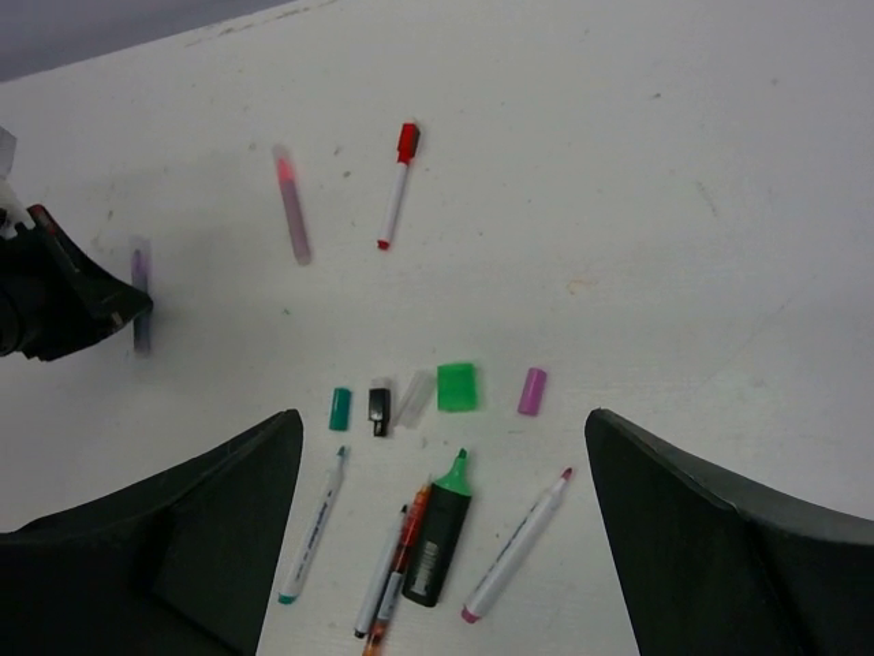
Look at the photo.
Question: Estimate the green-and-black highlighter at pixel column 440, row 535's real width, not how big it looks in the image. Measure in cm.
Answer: 2.5 cm.

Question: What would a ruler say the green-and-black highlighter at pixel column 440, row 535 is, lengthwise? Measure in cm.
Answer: 9.9 cm.

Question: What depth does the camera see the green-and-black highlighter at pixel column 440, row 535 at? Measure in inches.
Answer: 13.3 in.

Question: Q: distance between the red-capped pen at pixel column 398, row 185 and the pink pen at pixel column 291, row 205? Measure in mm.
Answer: 96 mm.

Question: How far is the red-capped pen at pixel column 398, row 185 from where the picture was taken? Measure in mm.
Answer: 423 mm.

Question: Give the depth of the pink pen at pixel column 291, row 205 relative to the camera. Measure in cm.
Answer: 44.9 cm.

